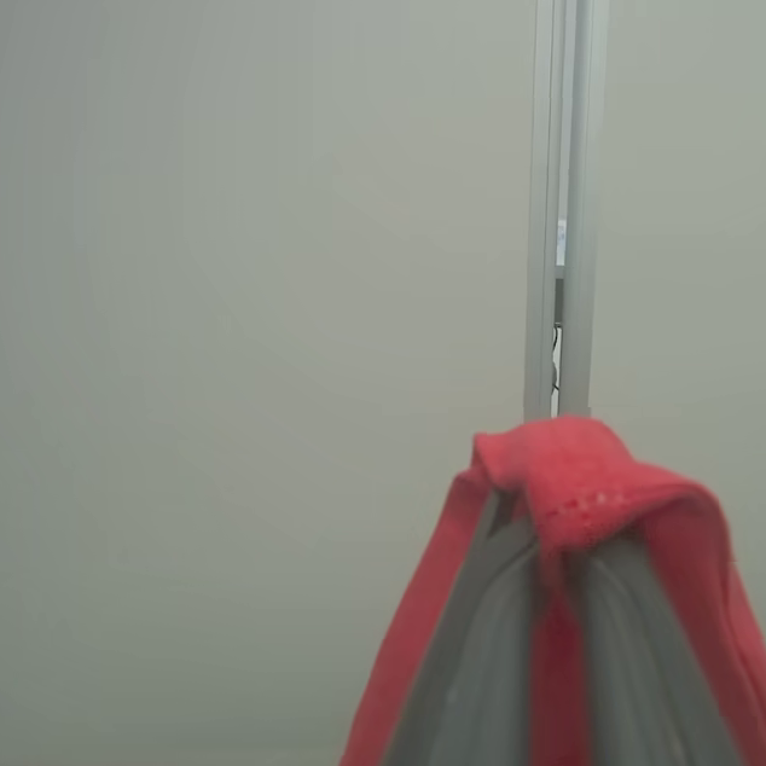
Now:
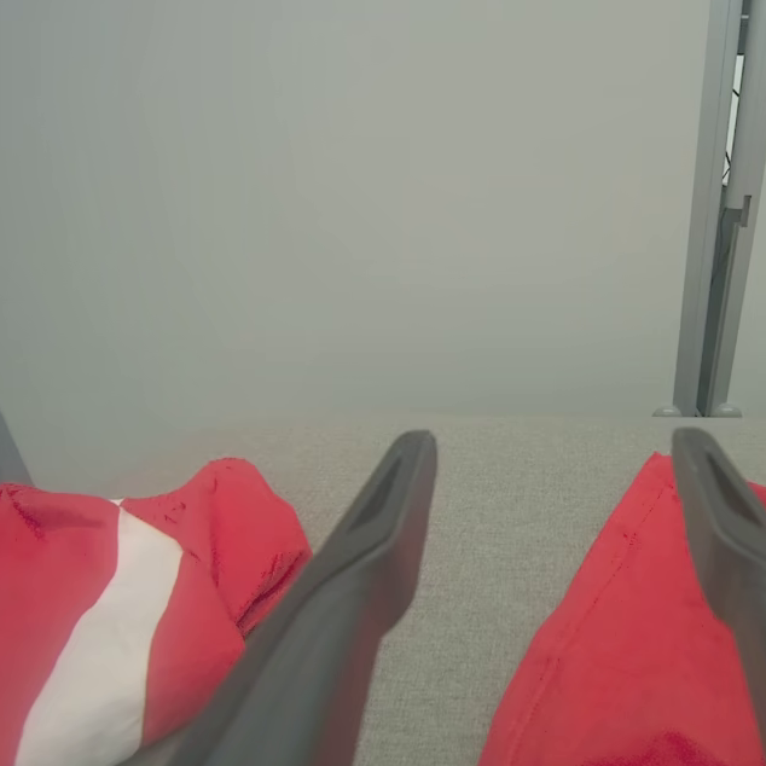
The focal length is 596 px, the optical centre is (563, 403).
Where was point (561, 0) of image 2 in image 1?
[399, 316]
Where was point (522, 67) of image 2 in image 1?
[362, 369]
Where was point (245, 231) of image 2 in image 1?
[50, 519]
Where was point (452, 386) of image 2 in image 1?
[277, 680]
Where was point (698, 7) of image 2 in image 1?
[523, 325]
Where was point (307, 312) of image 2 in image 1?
[112, 604]
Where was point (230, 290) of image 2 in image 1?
[21, 582]
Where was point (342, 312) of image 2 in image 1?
[153, 603]
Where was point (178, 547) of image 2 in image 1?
out of view
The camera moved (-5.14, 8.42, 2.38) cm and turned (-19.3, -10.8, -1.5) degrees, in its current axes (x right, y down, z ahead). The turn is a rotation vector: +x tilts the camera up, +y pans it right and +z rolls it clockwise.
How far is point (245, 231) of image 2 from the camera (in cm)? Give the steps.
Same point in image 1: (50, 519)
Lens distortion: too large to triangulate
Depth by eye ≈ 67.4 cm
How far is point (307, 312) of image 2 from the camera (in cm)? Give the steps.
Same point in image 1: (112, 604)
Lens distortion: too large to triangulate
Depth by eye ≈ 71.5 cm
